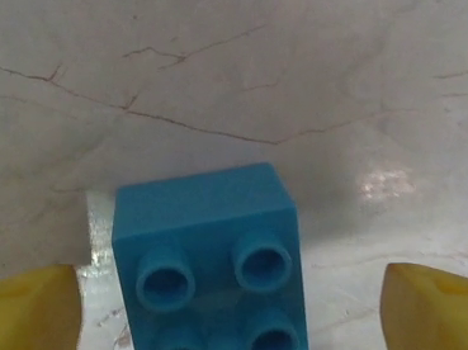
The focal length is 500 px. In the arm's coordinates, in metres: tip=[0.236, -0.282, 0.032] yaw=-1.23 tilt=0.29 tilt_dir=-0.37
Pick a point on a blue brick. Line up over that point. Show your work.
Blue brick: pixel (208, 278)
Spot straight below the gripper: (230, 291)
Gap right in the image ≈ -0.005 m
Gap up in the image ≈ 0.007 m
Image right, in the arm's axes = (cos(yaw), sin(yaw)) = (cos(-1.23), sin(-1.23)) = (0.334, -0.942)
Image up, in the arm's axes = (-sin(yaw), cos(yaw)) = (0.942, 0.334)
Move = gap right × image right + gap up × image up = -0.005 × (0.334, -0.942) + 0.007 × (0.942, 0.334) = (0.005, 0.007) m
Goal = tip + move = (0.236, -0.282) + (0.005, 0.007) = (0.241, -0.275) m
Length of the move = √(0.005² + 0.007²) = 0.009 m
Already lined up (within 0.02 m)? 0.009 < 0.02, so yes
